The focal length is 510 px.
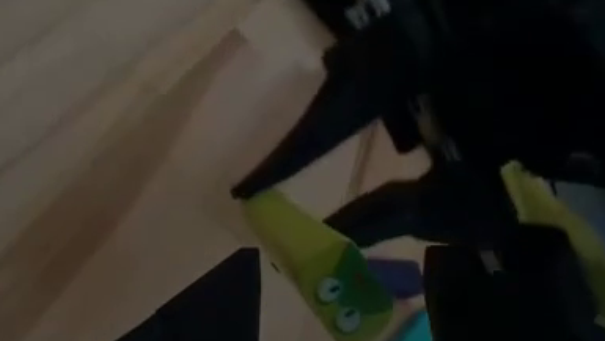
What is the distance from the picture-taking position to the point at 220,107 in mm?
318

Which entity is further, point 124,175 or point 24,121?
point 124,175

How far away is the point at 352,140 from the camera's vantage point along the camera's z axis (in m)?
0.410

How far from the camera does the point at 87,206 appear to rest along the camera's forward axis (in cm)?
22.2

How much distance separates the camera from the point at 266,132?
0.339 metres

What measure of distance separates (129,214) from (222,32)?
0.562ft

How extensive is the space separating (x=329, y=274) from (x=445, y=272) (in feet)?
0.081

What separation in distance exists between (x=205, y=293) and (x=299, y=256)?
32mm

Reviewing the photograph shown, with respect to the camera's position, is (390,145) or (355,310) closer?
(355,310)

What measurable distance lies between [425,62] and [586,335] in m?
0.125

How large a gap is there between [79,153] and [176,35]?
12.0 cm

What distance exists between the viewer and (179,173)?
269mm

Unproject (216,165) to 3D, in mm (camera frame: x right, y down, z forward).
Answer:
(-50, -3, 291)

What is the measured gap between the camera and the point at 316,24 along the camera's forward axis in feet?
1.529

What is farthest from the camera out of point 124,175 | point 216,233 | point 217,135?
point 217,135

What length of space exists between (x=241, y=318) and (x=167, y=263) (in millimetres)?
162

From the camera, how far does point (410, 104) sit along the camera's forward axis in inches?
7.94

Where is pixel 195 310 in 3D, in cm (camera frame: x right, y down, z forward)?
(-1.6, 2.1, 7.5)

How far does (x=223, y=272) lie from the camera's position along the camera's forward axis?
9.0 cm

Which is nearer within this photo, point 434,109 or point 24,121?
point 434,109

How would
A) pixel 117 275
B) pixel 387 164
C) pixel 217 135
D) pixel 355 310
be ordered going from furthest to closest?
pixel 387 164 > pixel 217 135 > pixel 117 275 > pixel 355 310

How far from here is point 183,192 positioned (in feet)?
0.867

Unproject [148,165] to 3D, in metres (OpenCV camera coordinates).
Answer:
(-0.078, -0.002, 0.257)
